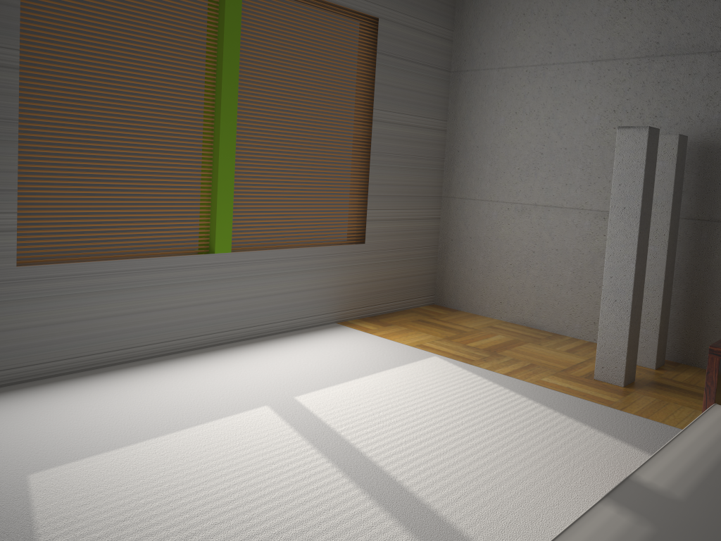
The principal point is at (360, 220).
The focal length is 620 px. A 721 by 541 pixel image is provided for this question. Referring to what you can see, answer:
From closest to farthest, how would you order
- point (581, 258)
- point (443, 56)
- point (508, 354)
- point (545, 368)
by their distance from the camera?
point (545, 368), point (508, 354), point (581, 258), point (443, 56)

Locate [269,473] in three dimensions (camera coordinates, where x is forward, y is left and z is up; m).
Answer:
(2.65, 0.39, -1.08)

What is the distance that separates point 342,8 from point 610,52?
2.23m

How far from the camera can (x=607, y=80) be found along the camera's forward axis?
5040mm

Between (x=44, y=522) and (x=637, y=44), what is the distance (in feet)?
16.0

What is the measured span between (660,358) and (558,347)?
74 centimetres

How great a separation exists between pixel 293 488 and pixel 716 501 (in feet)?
5.12

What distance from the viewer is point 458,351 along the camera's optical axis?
4.66m

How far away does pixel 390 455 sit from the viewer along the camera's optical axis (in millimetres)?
2885

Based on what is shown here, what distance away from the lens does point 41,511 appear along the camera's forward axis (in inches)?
89.5

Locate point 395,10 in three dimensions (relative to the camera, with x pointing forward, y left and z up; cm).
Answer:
(542, -30, 183)

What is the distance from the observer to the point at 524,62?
554 centimetres

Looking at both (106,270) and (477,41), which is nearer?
(106,270)

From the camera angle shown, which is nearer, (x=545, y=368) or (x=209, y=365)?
(x=209, y=365)

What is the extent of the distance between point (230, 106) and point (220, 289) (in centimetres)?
129

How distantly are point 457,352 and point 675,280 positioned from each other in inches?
68.9

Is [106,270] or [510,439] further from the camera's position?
[106,270]

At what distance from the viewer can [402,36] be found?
217 inches

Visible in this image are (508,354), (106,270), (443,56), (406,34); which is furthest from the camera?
(443,56)

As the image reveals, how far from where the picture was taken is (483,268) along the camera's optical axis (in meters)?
5.87

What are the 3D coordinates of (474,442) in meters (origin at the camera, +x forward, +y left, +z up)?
(3.08, -0.56, -1.10)

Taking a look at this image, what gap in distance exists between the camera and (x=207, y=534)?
2.19m

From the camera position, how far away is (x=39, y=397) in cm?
331
